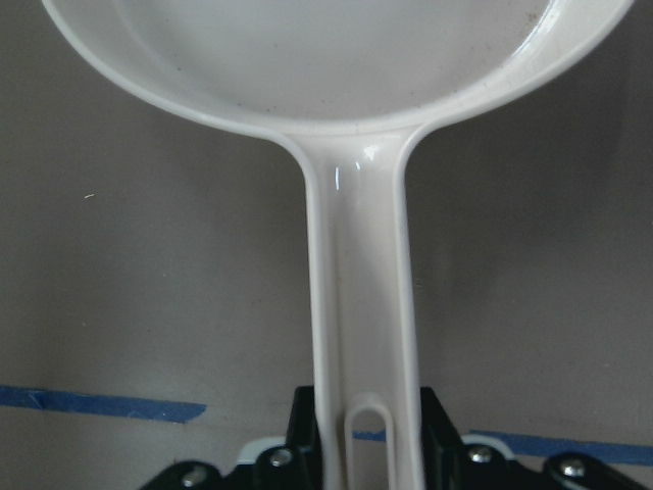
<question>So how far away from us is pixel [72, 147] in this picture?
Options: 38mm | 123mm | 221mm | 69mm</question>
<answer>221mm</answer>
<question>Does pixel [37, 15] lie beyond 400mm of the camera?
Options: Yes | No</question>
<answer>No</answer>
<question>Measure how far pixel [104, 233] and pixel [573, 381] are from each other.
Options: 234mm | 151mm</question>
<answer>234mm</answer>
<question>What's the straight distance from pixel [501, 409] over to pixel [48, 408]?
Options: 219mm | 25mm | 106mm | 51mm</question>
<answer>219mm</answer>
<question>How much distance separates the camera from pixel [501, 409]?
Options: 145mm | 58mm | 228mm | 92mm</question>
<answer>228mm</answer>
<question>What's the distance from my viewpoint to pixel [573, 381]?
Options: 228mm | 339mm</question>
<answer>228mm</answer>
